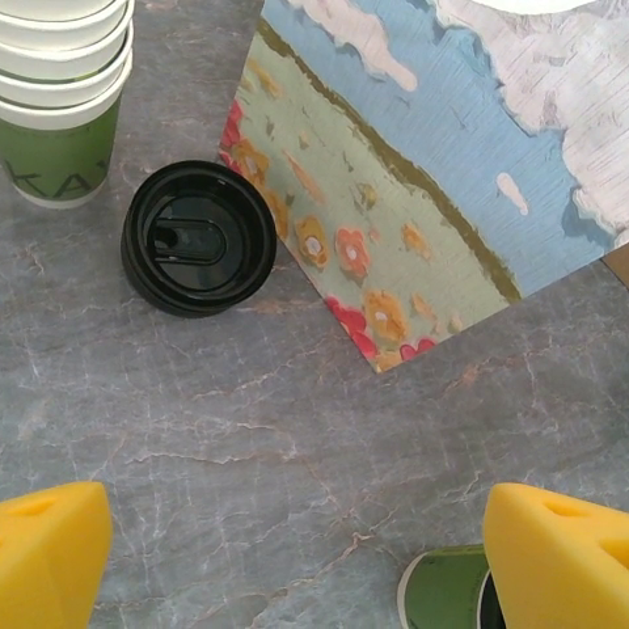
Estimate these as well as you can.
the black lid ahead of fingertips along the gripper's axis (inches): 9.3
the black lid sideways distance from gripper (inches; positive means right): -2.4
